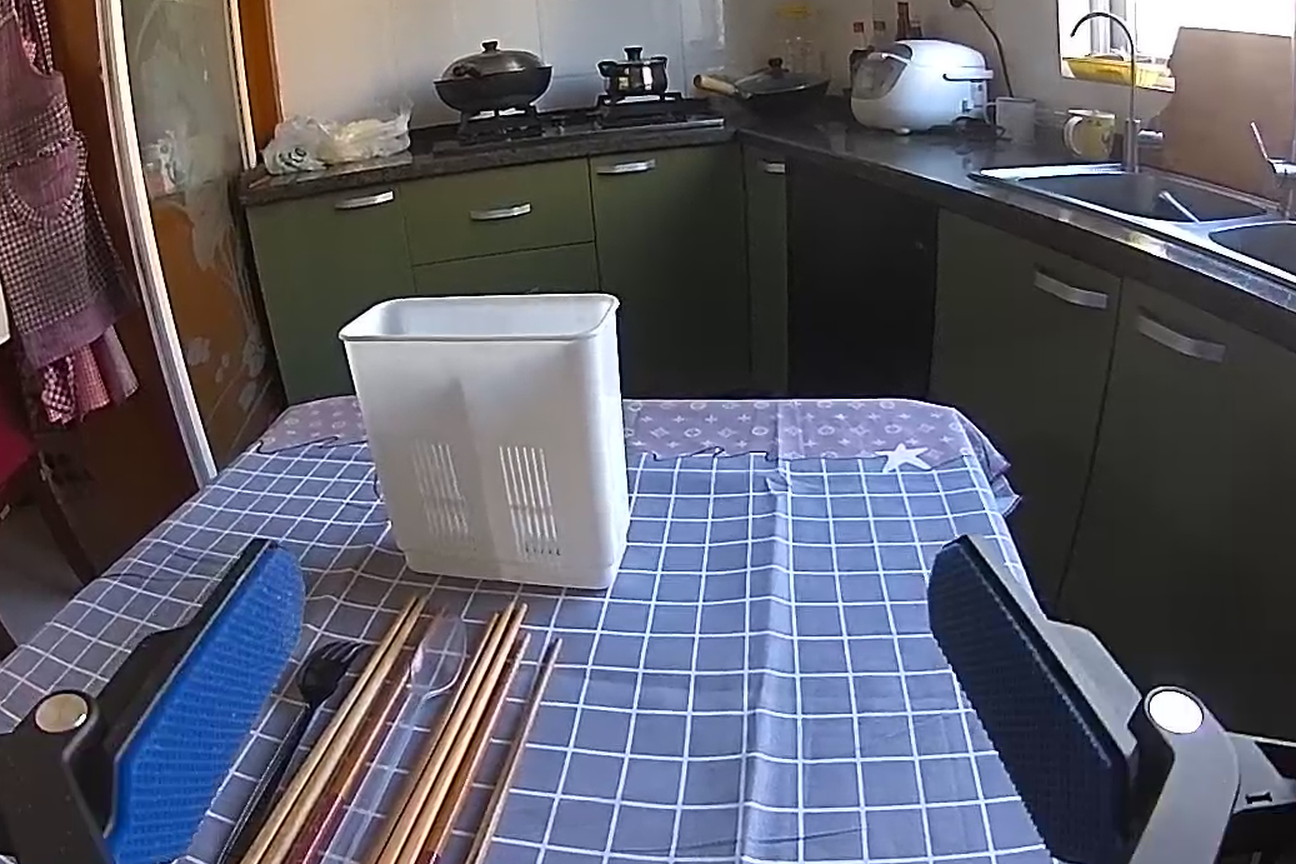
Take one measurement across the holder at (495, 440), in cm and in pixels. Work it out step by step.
Physical size: about 16.5 cm
Edge pixels: (478, 295), (492, 581)
Size in pixels = sqrt((492 - 478)^2 + (581 - 295)^2) = 286 px
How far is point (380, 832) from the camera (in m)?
0.27
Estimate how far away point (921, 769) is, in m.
0.27
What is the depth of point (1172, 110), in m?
1.05
